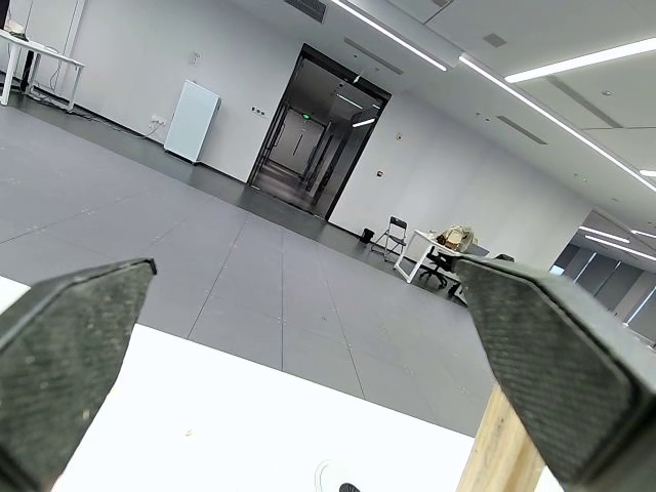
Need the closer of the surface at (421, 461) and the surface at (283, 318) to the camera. surface at (421, 461)
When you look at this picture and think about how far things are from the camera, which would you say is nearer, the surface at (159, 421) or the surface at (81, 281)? surface at (81, 281)
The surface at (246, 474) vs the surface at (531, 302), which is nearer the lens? surface at (531, 302)
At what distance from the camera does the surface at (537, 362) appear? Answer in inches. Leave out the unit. 2.5
